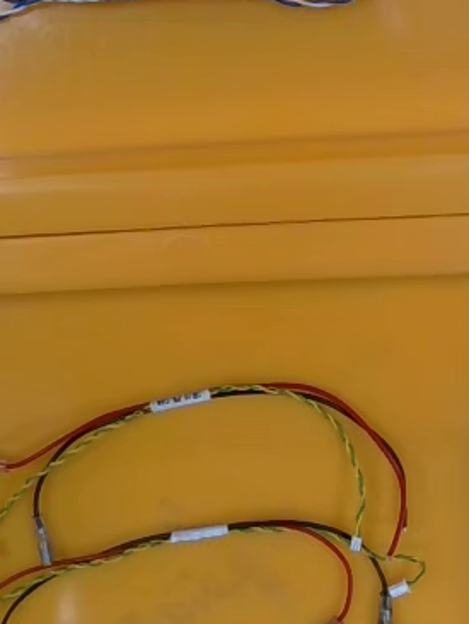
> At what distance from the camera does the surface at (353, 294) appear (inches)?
9.6 inches
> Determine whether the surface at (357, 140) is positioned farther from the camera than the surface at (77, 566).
no
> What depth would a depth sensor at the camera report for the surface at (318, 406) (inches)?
10.0 inches
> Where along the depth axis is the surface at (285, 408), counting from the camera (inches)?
10.1 inches
